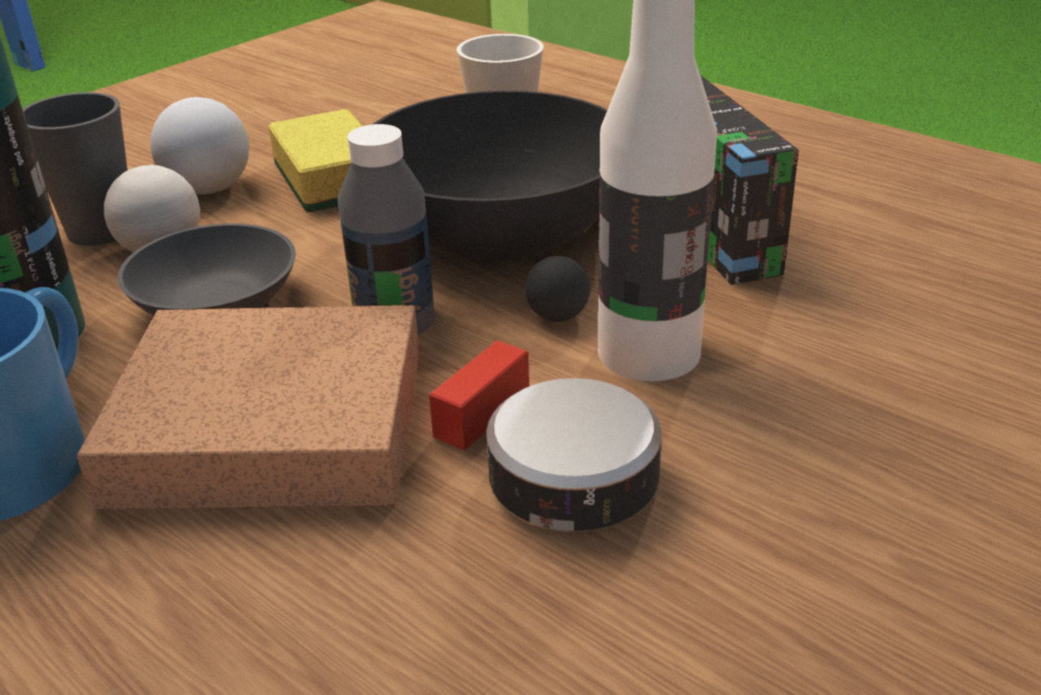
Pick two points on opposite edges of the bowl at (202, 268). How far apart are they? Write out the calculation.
Real size: about 10.7 cm
Edges: (118, 274), (293, 262)
Size in pixels = sqrt((293 - 118)^2 + (274 - 262)^2) = 175 px
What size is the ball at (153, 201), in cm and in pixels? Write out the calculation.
Real size: about 6.0 cm
Edges: (106, 221), (191, 186)
Size in pixels = sqrt((191 - 106)^2 + (221 - 186)^2) = 92 px
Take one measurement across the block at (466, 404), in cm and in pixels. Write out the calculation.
Real size: about 6.8 cm
Edges: (432, 435), (527, 352)
Size in pixels = sqrt((527 - 432)^2 + (435 - 352)^2) = 126 px
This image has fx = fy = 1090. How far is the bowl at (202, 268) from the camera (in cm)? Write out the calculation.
Depth = focal length * real size / size in pixels = 1090 * 10.7 / 175 = 66.6 cm
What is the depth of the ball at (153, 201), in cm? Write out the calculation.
Depth = focal length * real size / size in pixels = 1090 * 6.0 / 92 = 71.1 cm
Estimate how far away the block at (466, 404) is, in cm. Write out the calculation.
Depth = focal length * real size / size in pixels = 1090 * 6.8 / 126 = 58.8 cm
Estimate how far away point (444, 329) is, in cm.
66.7
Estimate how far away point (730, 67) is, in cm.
291.8
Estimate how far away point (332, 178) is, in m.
0.799
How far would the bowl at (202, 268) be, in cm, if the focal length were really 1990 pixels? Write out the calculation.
Depth = focal length * real size / size in pixels = 1990 * 10.7 / 175 = 121.7 cm
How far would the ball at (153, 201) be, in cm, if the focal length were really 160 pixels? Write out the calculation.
Depth = focal length * real size / size in pixels = 160 * 6.0 / 92 = 10.4 cm
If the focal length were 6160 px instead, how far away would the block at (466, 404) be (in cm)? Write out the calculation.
Depth = focal length * real size / size in pixels = 6160 * 6.8 / 126 = 332.4 cm
